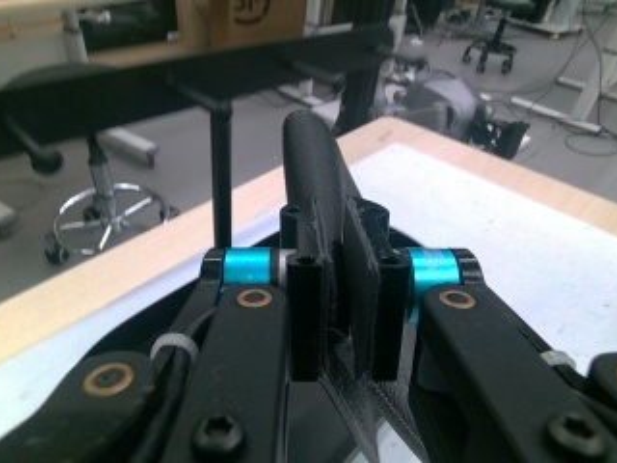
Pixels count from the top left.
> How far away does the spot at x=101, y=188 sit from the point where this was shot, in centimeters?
104.6
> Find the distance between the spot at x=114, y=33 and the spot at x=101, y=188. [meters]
1.725
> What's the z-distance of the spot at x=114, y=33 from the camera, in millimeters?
2316
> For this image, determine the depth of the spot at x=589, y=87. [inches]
95.0
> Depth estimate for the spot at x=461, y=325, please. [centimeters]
6.7
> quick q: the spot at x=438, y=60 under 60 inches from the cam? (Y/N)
N
